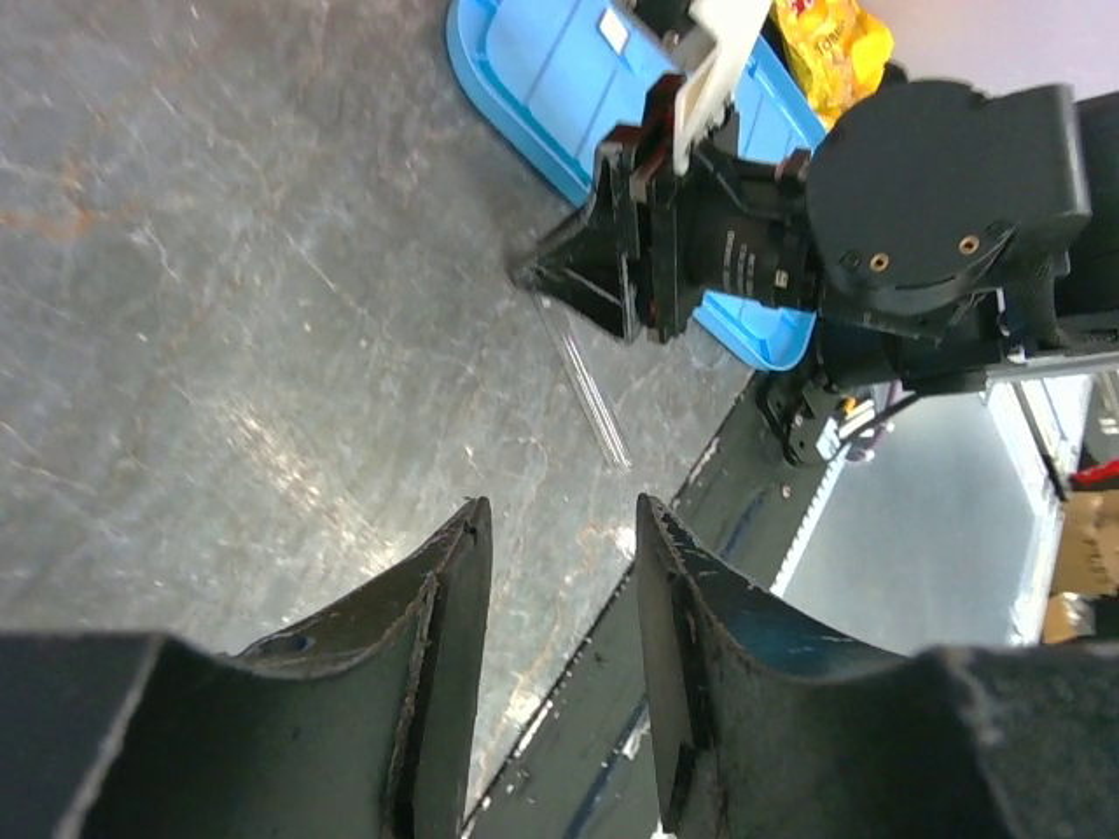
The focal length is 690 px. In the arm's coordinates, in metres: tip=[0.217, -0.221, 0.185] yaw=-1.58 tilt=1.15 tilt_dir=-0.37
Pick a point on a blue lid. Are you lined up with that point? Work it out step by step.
Blue lid: at (556, 70)
Going straight down, the gripper lands at: (300, 519)
Offset right in the picture ≈ 0.126 m
Offset up in the picture ≈ 0.258 m
Picture right, in the arm's axes = (cos(yaw), sin(yaw)) = (cos(-1.58), sin(-1.58)) = (-0.009, -1.000)
Picture up, in the arm's axes = (-sin(yaw), cos(yaw)) = (1.000, -0.009)
Move = offset right × picture right + offset up × picture up = 0.126 × (-0.009, -1.000) + 0.258 × (1.000, -0.009) = (0.257, -0.128) m
Goal = tip + move = (0.217, -0.221) + (0.257, -0.128) = (0.474, -0.349) m
Length of the move = √(0.257² + (-0.128)²) = 0.287 m
Lined up (within 0.02 m)? 0.287 ≥ 0.02, so no
